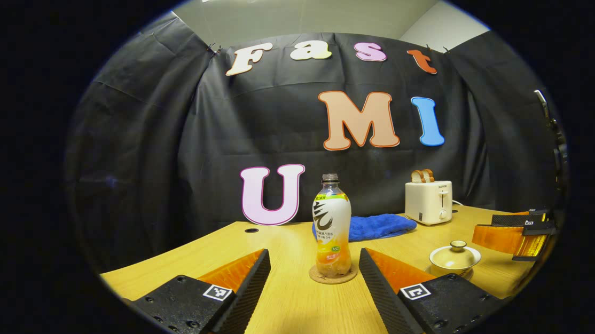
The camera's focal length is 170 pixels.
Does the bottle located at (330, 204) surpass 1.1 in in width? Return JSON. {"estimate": true}
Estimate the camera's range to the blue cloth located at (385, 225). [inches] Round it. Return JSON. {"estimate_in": 18}
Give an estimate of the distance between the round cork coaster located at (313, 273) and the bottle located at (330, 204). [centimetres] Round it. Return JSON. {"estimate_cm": 16}
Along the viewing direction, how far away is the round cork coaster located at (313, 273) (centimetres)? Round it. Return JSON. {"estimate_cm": 26}
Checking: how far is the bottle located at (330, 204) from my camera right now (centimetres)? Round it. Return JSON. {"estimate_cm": 23}
